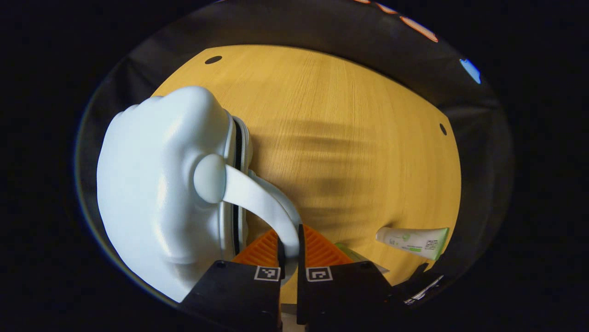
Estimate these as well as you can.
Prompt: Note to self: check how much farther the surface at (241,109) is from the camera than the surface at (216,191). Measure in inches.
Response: Around 6 in.

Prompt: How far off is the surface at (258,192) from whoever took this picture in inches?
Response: Around 4 in.

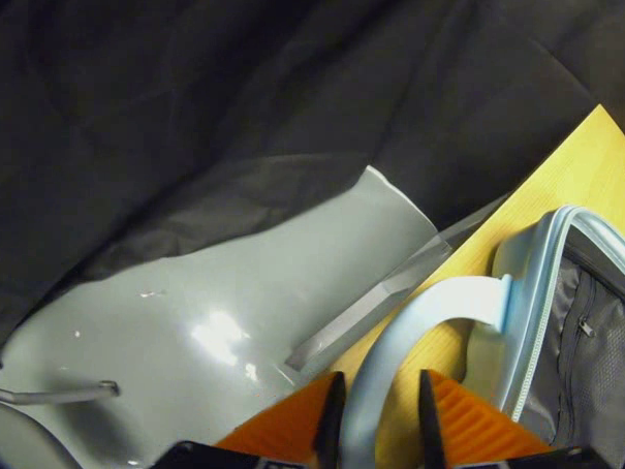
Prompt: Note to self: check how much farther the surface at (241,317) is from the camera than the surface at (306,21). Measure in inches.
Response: Around 17 in.

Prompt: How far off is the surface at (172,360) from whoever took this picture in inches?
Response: Around 29 in.

